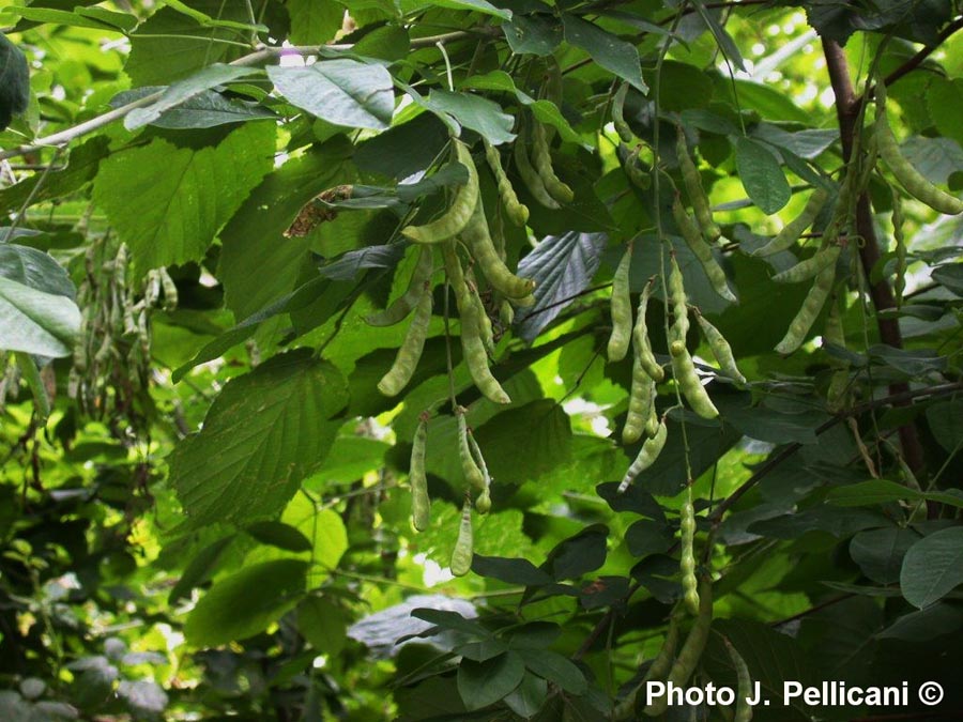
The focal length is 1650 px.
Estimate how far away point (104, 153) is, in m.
0.665
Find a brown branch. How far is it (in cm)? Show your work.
Location: (868, 231)
Opposite edges: (826, 39), (916, 472)
Apparent span = √((916 - 826)² + (472 - 39)²) = 442 px
True span ≈ 19.3 cm
Depth = focal length · true span / apparent span = 1650 · 19.3 / 442 = 72.0 cm
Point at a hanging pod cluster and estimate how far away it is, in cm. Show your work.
Location: (461, 280)
Opposite edges: (397, 394), (491, 148)
Apparent span = √((491 - 397)² + (394 - 148)²) = 263 px
True span ≈ 8.5 cm
Depth = focal length · true span / apparent span = 1650 · 8.5 / 263 = 53.3 cm
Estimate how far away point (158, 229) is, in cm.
70.3
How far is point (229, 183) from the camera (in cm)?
68.3
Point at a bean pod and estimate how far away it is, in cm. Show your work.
Location: (621, 309)
Opposite edges: (616, 361), (629, 243)
Apparent span = √((629 - 616)² + (361 - 243)²) = 119 px
True span ≈ 4.1 cm
Depth = focal length · true span / apparent span = 1650 · 4.1 / 119 = 56.8 cm
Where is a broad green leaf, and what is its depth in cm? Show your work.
Location: (268, 224)
Opposite edges: (229, 346), (338, 136)
Apparent span = √((338 - 229)² + (346 - 136)²) = 237 px
True span ≈ 9.8 cm
Depth = focal length · true span / apparent span = 1650 · 9.8 / 237 = 68.2 cm
